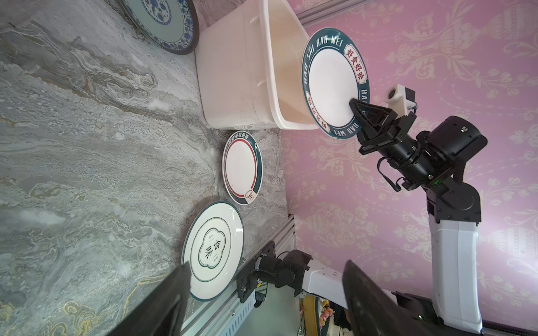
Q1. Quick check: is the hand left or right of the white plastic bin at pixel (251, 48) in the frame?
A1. right

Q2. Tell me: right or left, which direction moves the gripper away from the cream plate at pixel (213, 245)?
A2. right

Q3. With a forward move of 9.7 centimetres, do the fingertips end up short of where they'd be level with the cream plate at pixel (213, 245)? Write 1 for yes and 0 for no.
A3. 1

